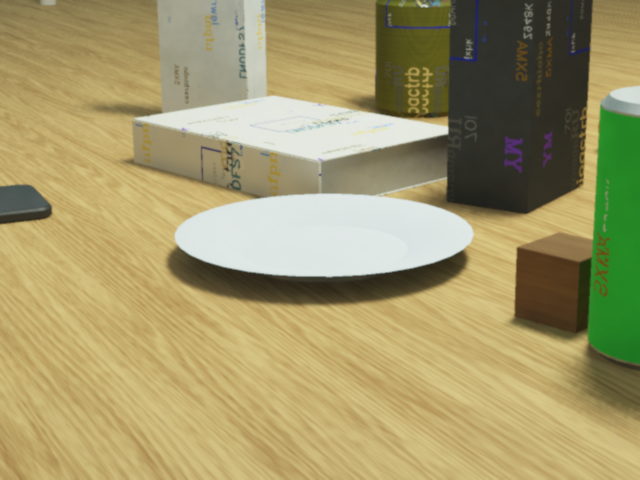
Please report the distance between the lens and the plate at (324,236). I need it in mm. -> 770 mm
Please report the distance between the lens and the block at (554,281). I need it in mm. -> 616 mm
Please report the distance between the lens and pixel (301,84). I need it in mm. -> 1357 mm
